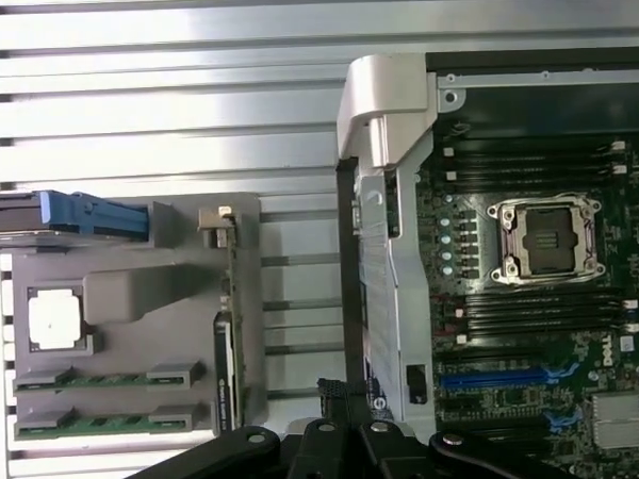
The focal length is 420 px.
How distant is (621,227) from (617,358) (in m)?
0.12

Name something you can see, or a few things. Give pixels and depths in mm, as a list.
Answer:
- ram [108,382]: 350 mm
- expansion card [227,353]: 294 mm
- square processor chip [55,320]: 352 mm
- hard drive [84,213]: 241 mm
- processor socket [545,240]: 361 mm
- open computer case [378,141]: 219 mm

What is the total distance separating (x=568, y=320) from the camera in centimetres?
36.0

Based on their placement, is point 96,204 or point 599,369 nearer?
point 96,204

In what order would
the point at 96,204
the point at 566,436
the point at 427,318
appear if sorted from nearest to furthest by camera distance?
the point at 427,318, the point at 96,204, the point at 566,436

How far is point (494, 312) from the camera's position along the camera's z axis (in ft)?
1.18

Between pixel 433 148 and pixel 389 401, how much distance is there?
215mm

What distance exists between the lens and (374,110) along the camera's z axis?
213 mm

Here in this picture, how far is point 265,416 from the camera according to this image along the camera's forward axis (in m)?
0.37

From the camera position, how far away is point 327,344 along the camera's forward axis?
1.238 feet

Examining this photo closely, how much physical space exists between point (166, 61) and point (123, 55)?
4.0cm

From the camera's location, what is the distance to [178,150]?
1.245ft

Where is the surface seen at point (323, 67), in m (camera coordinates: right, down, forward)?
(0.003, -0.158, 0.384)

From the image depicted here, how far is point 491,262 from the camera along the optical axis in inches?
14.23

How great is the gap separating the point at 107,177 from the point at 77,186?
0.03 m

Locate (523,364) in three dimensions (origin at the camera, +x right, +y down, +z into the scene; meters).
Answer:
(0.177, 0.109, 0.359)

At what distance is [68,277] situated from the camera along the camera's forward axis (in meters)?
0.36
